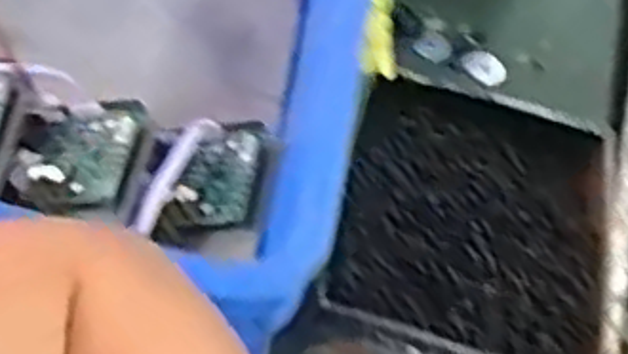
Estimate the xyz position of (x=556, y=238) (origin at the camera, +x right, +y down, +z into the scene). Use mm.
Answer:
(150, 38, 700)

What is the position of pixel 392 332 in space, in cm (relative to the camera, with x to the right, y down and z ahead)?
(4.4, 8.9, 63.4)

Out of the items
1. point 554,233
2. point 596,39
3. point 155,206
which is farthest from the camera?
point 596,39

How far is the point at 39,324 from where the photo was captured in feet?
1.102

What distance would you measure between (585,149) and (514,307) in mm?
145

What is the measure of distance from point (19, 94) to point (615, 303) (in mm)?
415

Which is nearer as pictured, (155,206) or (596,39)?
(155,206)

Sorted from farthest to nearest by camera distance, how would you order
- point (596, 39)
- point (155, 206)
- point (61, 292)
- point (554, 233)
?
1. point (596, 39)
2. point (554, 233)
3. point (155, 206)
4. point (61, 292)

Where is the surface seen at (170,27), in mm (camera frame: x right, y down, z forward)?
(-107, -112, 791)

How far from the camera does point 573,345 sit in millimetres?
659

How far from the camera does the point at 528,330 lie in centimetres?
66.3

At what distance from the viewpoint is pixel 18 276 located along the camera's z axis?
340 mm

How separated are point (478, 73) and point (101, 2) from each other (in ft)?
0.955

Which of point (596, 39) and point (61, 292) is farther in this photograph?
point (596, 39)

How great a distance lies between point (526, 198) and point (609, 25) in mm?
238

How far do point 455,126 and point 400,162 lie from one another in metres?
0.049

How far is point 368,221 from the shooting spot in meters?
0.681

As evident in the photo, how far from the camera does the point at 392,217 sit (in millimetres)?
683

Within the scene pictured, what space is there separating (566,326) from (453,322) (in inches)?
2.68

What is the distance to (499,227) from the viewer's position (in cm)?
70.6

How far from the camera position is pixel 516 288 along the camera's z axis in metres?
0.663

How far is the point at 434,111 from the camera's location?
735 mm

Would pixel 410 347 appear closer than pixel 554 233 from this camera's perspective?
Yes
